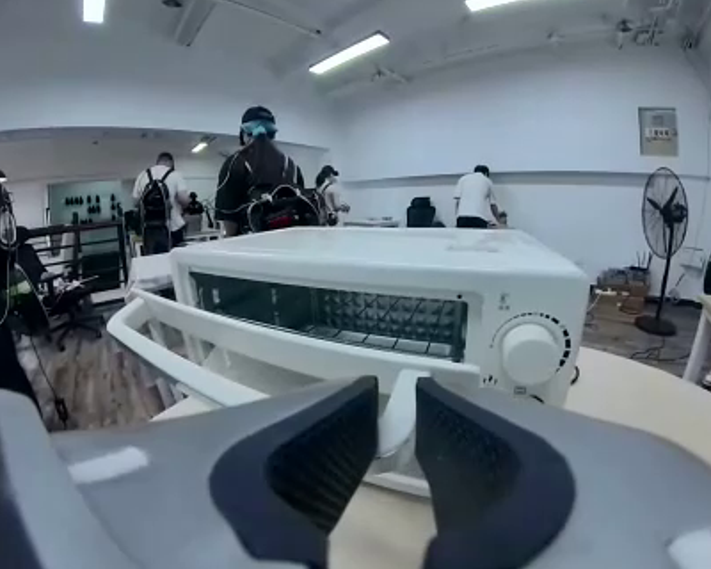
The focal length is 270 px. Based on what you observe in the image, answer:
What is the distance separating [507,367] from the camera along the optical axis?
156 mm

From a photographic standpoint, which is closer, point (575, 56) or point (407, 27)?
point (575, 56)

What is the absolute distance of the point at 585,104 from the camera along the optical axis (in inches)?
76.84

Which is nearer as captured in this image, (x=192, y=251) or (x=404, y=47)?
(x=192, y=251)

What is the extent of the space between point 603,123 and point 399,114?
296.4 centimetres

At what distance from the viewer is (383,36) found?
2041 mm

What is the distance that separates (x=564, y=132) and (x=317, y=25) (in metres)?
3.452

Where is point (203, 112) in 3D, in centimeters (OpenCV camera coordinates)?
(-222.4, -230.2, 309.6)

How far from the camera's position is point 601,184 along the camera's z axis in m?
2.207

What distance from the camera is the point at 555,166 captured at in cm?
249.8

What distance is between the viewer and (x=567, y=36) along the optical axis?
1646 millimetres

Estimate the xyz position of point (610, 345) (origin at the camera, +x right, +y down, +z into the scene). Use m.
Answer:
(2.083, 0.601, 1.647)

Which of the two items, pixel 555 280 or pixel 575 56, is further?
pixel 575 56

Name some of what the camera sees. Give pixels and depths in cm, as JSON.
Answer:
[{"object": "knobs", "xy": [530, 352], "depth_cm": 14.8}]

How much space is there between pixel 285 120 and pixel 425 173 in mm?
2563

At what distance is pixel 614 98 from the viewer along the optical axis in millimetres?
1699

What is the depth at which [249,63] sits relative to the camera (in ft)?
10.574

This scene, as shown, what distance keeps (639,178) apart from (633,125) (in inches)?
24.73
